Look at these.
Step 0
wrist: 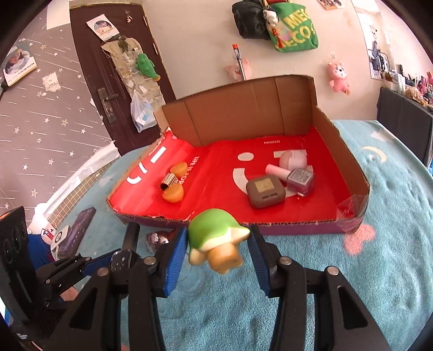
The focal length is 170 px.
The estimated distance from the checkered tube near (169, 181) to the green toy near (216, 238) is 21.6 cm.
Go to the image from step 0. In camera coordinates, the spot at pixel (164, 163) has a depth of 35.7 cm.
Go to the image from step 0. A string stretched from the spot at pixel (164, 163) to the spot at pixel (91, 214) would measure 23.8 cm.
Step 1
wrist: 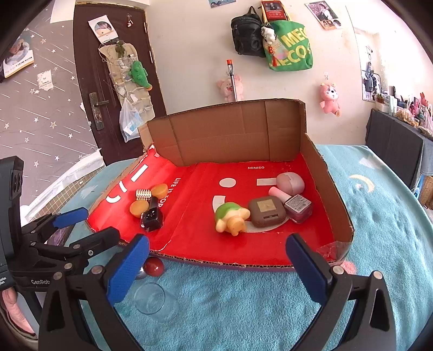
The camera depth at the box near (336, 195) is 14.1 cm.
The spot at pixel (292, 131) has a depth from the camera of 29.9 cm.
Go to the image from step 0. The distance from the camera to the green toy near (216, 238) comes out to 10.0 cm.
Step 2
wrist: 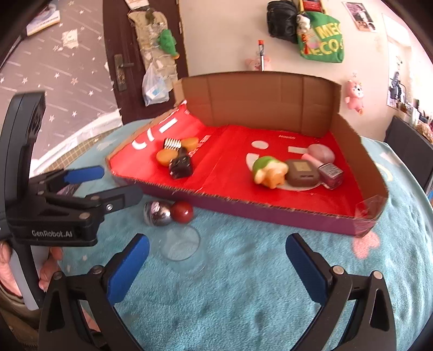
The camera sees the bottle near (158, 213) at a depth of 17.1 cm.
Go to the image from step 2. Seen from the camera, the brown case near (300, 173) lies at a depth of 19.8 cm.
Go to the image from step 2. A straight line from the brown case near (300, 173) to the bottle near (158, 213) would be 18.2 cm long.
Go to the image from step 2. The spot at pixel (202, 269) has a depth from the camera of 14.2 cm.
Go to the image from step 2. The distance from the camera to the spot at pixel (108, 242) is 16.8 cm.
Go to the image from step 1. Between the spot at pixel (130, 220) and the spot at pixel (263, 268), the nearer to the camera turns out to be the spot at pixel (263, 268).
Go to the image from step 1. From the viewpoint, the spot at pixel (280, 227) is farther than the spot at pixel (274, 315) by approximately 8.9 cm.
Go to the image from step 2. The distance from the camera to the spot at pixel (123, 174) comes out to 23.6 cm.
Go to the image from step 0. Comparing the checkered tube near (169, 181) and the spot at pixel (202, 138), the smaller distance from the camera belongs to the checkered tube near (169, 181).
